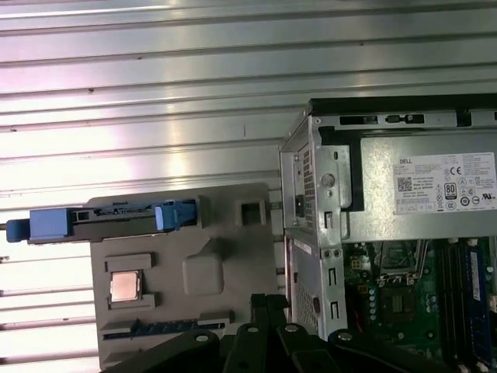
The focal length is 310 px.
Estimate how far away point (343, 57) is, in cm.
39.1
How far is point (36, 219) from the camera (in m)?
0.215
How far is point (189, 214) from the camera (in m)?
0.301
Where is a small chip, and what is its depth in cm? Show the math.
Position in the image: (125, 283)
Edges: (110, 286), (140, 286)
Apparent size = 140 - 110 = 30 px
True size ≈ 3.4 cm
Distance = focal length · true size / apparent size = 310 · 3.4 / 30 = 35.1 cm
